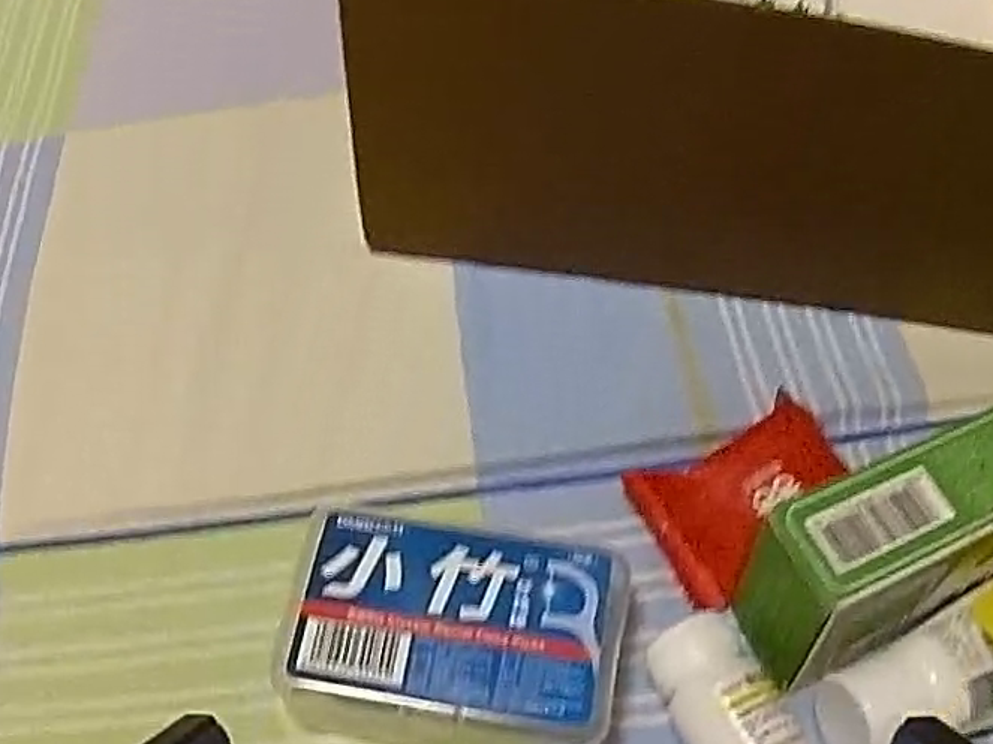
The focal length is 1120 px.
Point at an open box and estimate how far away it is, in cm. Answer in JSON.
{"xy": [831, 171], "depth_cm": 30.6}
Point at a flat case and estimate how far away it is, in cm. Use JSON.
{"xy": [460, 642], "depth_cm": 26.8}
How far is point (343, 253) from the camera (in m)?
0.361
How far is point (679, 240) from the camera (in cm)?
34.0
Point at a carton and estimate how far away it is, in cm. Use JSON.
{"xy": [936, 545], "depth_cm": 26.2}
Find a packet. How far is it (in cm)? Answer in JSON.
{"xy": [727, 500], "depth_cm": 30.8}
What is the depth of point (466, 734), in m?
0.267
